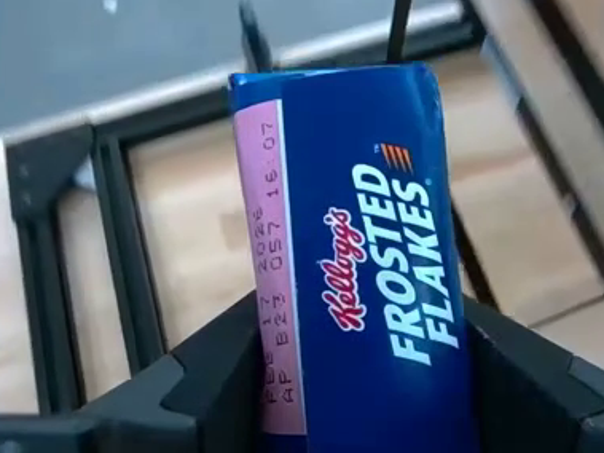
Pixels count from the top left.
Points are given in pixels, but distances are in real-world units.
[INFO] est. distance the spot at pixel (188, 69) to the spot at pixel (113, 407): 58 inches
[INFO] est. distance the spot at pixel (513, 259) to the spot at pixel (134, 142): 11 inches
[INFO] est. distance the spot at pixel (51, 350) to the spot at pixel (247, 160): 11 inches
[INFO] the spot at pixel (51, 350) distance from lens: 12 inches
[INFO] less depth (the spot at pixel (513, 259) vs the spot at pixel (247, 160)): the spot at pixel (247, 160)
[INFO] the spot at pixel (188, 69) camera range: 56 inches
